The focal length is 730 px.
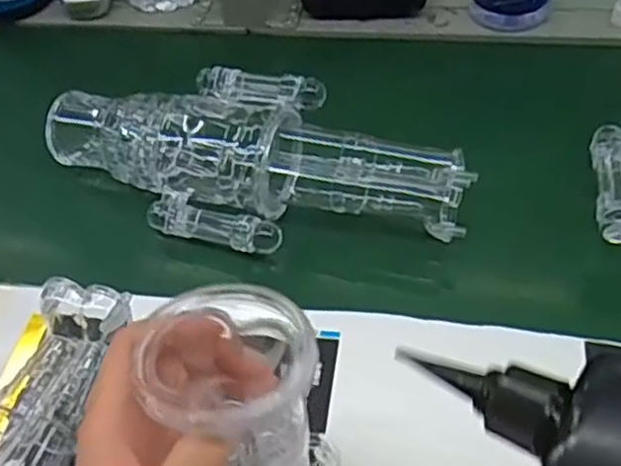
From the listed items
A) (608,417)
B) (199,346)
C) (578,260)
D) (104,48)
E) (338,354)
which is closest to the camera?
(608,417)

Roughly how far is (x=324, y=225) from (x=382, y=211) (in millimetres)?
40

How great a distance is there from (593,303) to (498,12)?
0.276m

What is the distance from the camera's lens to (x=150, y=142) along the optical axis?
494 millimetres

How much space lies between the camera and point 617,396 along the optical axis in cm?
22.3

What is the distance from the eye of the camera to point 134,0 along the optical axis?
0.711 m

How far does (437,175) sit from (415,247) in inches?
1.97

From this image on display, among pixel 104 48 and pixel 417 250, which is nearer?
pixel 417 250

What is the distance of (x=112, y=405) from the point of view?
0.284 meters

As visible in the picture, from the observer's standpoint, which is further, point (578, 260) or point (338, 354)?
point (578, 260)

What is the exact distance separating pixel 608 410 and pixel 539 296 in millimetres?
265

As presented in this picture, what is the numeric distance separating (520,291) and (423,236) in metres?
0.073

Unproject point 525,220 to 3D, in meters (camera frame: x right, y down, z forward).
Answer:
(0.140, -0.008, 0.480)

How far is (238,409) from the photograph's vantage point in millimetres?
266

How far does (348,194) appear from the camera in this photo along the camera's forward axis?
0.484 m

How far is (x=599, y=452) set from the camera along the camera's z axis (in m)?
0.216

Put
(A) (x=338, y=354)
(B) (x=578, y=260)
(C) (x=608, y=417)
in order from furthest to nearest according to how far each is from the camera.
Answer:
(B) (x=578, y=260), (A) (x=338, y=354), (C) (x=608, y=417)

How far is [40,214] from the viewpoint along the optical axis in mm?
1130

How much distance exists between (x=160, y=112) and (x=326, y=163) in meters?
0.121

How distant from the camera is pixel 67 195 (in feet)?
3.713

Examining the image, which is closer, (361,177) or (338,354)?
(338,354)

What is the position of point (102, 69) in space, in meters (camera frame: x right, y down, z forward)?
(-0.220, -0.173, 0.771)

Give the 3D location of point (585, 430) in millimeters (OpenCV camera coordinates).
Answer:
(82, 59, 220)
